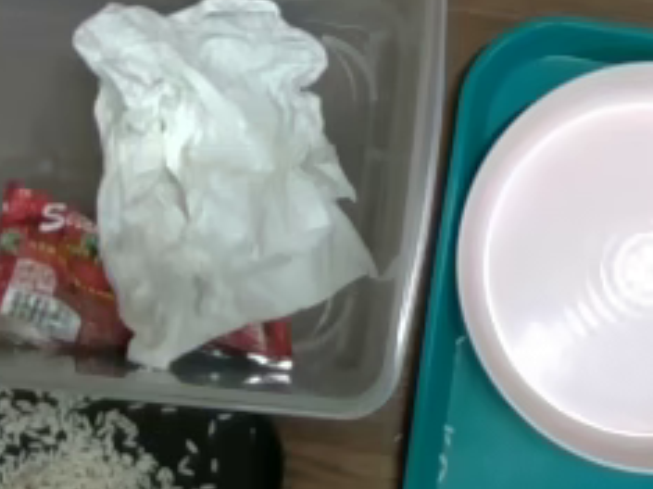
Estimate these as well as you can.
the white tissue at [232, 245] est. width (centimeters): 9.6
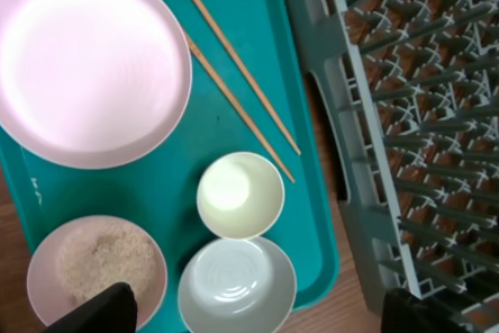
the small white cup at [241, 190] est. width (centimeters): 7.5
